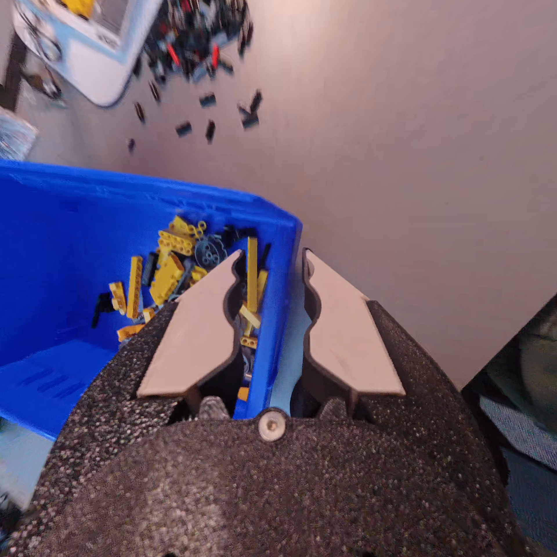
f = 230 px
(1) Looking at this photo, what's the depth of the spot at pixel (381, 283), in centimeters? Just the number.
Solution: 21.2
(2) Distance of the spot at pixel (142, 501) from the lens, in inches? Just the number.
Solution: 1.6
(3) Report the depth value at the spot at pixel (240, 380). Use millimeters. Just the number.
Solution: 78
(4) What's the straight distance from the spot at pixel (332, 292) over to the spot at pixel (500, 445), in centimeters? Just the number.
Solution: 32.0
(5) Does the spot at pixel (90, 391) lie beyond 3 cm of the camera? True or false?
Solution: True.
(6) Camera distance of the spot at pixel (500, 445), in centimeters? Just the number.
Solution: 25.5
